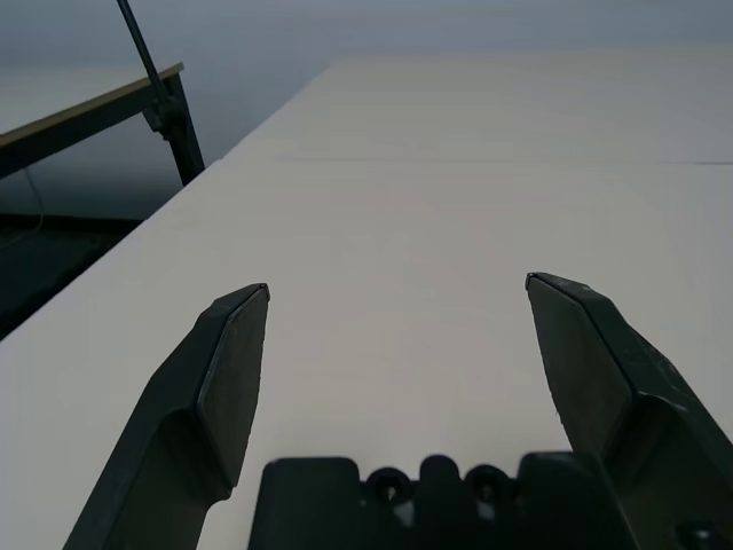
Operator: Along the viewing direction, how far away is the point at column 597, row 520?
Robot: Approximately 5.5 centimeters.
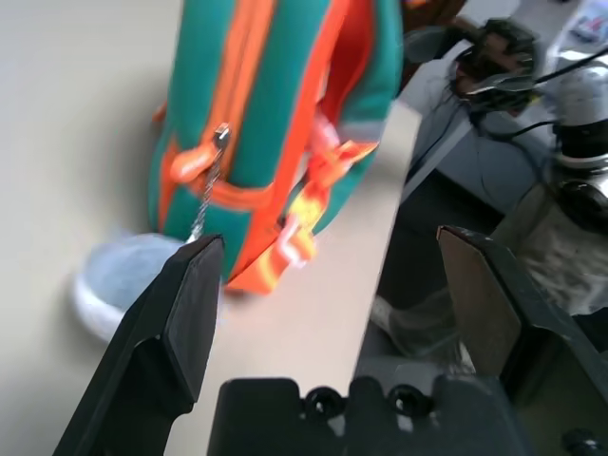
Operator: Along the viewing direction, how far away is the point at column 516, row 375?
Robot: Approximately 7.9 centimeters.
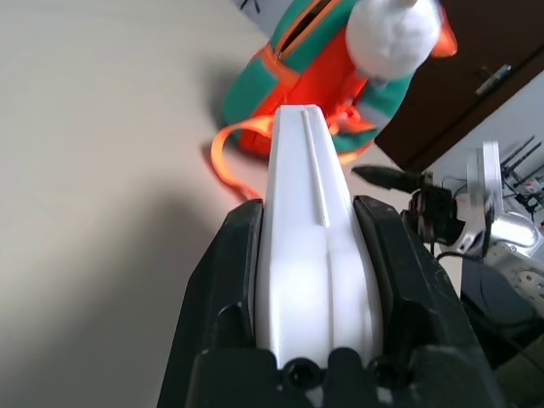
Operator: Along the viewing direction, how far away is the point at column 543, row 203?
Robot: Approximately 181.0 centimeters.
